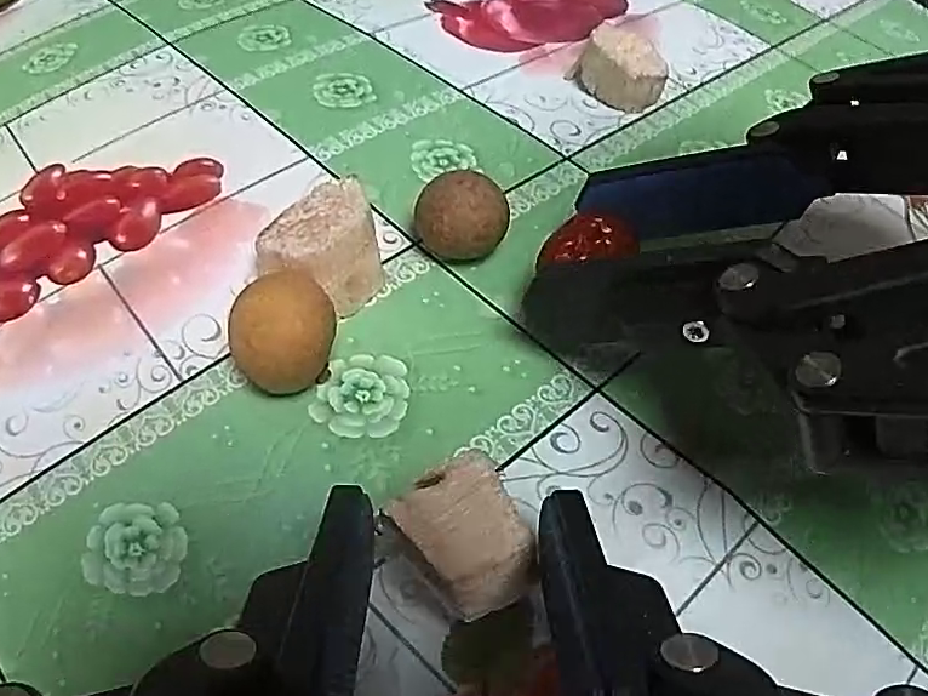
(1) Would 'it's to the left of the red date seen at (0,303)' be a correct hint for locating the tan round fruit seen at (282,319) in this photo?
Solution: no
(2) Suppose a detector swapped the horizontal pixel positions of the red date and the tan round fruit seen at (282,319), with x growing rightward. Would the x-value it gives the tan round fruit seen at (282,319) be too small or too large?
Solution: too small
